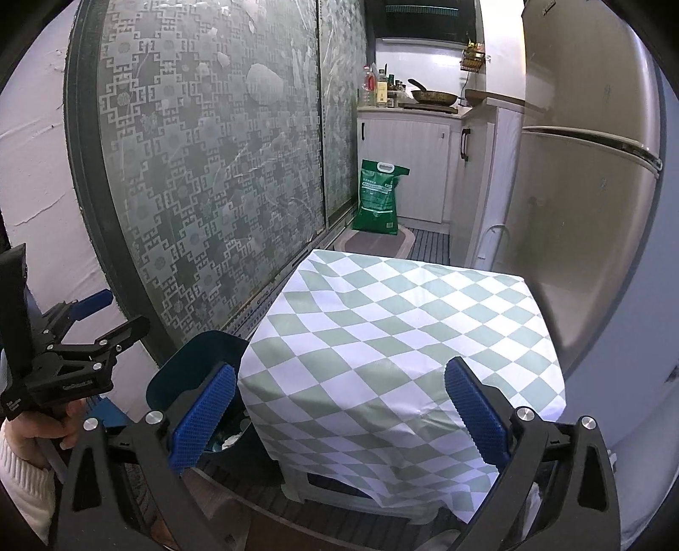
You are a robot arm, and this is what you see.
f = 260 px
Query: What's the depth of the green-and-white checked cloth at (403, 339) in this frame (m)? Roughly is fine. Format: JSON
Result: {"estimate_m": 0.24}
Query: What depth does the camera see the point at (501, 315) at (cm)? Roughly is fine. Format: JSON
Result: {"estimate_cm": 26}
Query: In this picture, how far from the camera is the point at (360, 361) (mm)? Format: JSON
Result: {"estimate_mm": 215}
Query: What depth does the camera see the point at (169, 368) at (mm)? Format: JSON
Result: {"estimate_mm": 408}
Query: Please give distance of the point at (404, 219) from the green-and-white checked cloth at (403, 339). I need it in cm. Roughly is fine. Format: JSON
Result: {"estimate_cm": 144}
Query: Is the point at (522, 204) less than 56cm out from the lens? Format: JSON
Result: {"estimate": true}
